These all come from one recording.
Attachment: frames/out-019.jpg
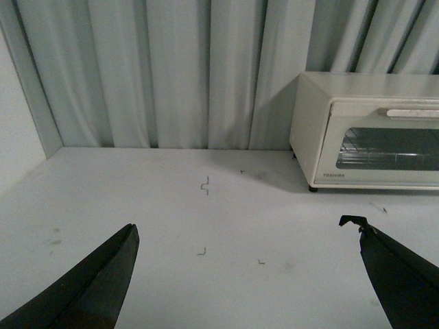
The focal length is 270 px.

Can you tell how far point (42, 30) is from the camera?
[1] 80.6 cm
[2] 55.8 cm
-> 2
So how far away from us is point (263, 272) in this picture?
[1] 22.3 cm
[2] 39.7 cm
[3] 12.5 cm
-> 2
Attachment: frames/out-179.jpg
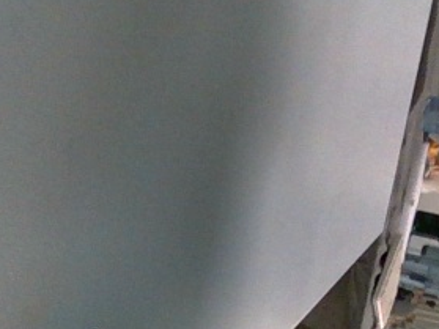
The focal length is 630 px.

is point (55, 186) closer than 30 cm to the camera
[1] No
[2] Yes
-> 2
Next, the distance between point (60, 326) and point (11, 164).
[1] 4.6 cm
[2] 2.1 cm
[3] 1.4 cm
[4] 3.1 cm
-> 1
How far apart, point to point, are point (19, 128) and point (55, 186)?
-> 2.0 cm
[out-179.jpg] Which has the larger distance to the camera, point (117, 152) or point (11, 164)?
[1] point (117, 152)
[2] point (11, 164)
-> 1
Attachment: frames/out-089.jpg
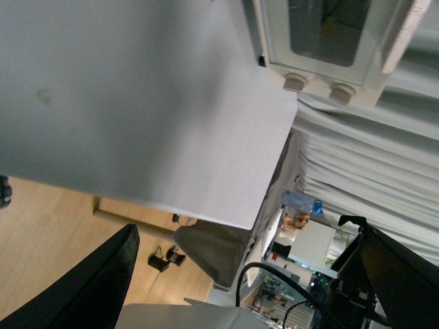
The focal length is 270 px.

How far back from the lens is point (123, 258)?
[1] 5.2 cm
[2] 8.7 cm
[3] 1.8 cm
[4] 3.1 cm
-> 2
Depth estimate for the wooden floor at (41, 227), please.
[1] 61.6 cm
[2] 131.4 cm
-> 2
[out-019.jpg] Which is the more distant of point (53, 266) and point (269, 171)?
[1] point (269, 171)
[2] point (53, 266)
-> 1
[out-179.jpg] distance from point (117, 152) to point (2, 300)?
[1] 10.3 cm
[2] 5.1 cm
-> 2
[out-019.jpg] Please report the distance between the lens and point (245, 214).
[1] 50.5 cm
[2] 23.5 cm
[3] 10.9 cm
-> 1
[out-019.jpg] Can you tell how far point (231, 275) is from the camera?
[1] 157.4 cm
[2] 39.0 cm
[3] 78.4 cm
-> 2
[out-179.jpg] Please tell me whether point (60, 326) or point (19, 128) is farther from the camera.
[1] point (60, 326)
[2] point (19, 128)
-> 1
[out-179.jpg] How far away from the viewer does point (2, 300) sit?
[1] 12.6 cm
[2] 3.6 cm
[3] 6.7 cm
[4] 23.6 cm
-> 1
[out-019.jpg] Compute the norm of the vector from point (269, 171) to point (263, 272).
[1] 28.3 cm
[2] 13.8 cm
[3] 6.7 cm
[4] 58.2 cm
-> 1
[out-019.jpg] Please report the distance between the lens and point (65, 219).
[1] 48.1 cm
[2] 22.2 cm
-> 1
